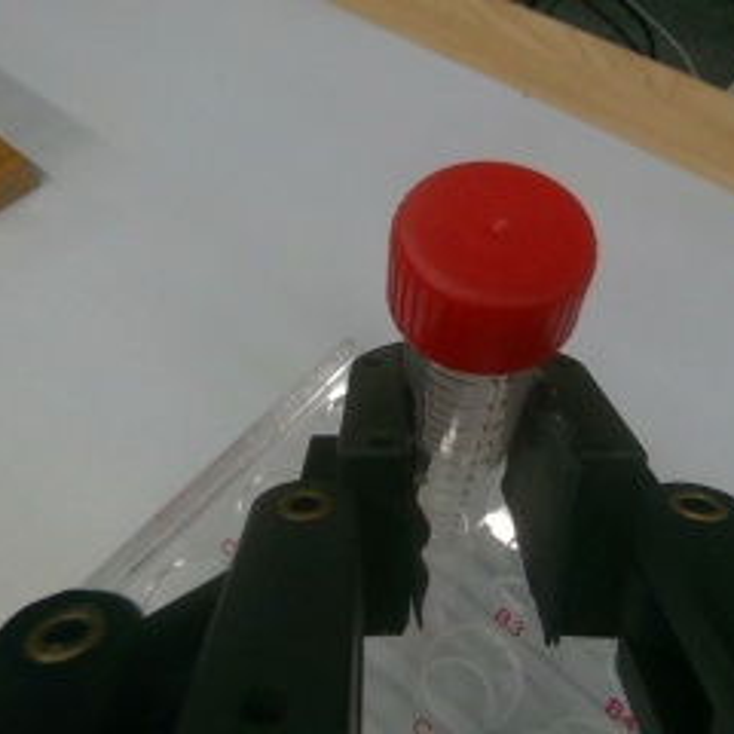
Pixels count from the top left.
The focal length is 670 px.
**Question:** Looking at the red cap, how wide is it? Tell me briefly.
**Answer:** Just about 1.8 cm.

**Question:** Give me the depth of the red cap. Tell me briefly.
**Answer:** Roughly 5.9 cm.

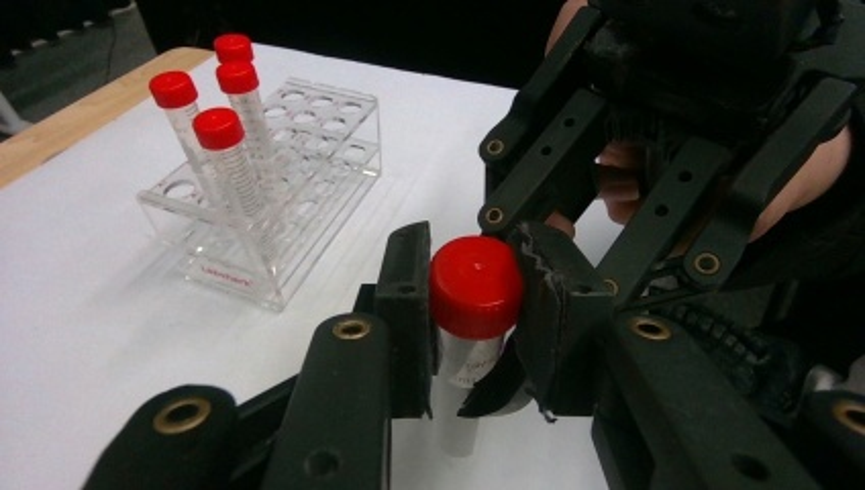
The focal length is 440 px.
**Question:** Looking at the red screw cap at (217, 127), how wide is it? Tell me briefly.
**Answer:** Just about 2.0 cm.

**Question:** Give me the depth of the red screw cap at (217, 127). Tell me briefly.
**Answer:** Roughly 20.2 cm.

